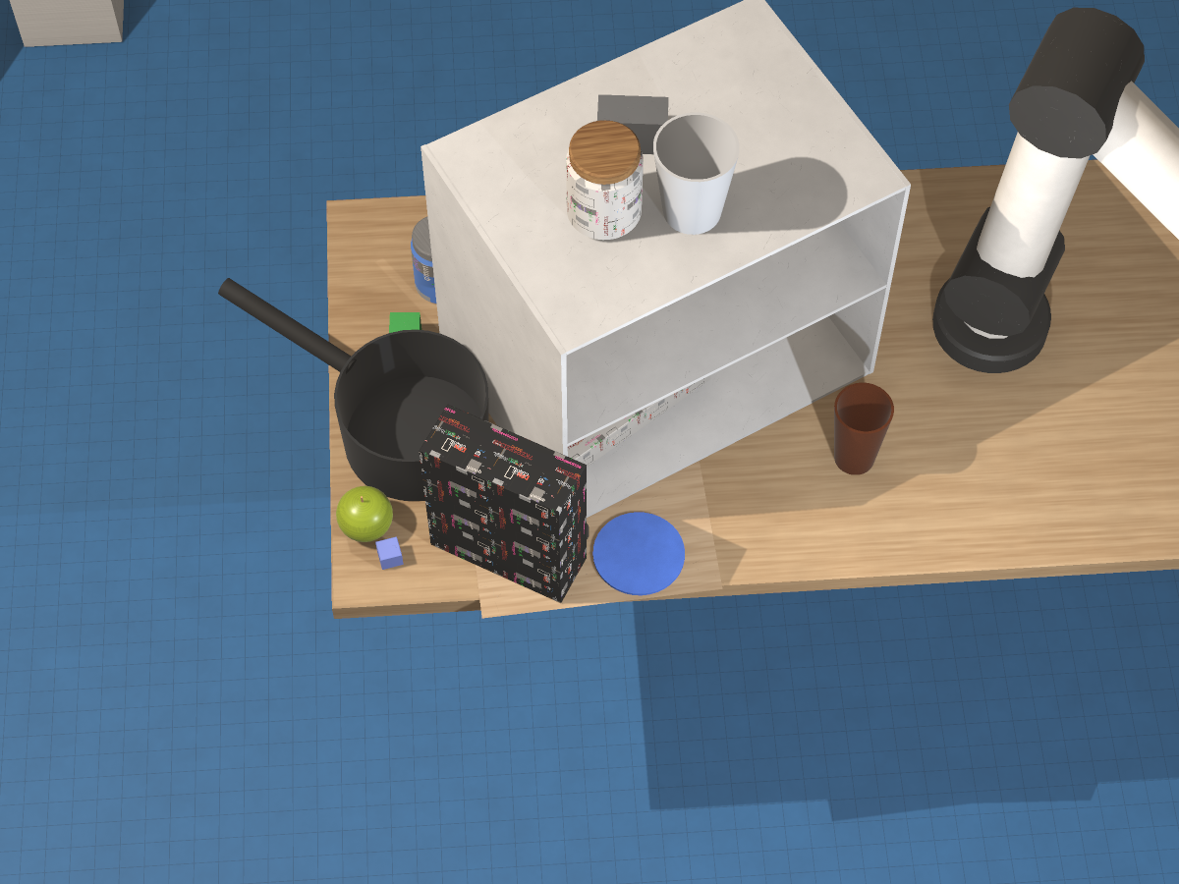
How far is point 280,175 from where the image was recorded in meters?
3.648

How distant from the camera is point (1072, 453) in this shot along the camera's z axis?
267.3 centimetres

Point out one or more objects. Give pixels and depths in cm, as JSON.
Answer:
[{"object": "pot", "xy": [385, 393], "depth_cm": 270.7}, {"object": "cup", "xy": [860, 426], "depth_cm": 265.3}]

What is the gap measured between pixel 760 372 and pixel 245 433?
0.989 meters

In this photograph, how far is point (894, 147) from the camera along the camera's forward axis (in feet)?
12.057

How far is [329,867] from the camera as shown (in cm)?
309.1

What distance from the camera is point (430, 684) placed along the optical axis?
3.222 m

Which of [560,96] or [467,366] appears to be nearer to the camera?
[560,96]

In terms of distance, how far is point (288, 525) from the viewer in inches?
131.62

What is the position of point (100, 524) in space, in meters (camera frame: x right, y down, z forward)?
(-0.692, 0.118, 3.344)

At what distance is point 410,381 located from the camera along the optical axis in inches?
106.87

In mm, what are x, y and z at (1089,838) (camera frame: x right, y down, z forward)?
(658, 522, 3112)

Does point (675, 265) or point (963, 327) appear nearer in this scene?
point (675, 265)

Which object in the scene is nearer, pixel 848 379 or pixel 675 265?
pixel 675 265

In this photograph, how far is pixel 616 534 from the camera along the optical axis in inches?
102.98

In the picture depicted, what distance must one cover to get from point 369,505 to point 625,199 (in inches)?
19.10

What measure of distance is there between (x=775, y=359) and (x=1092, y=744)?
0.817 m

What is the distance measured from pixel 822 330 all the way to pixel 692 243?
0.417m
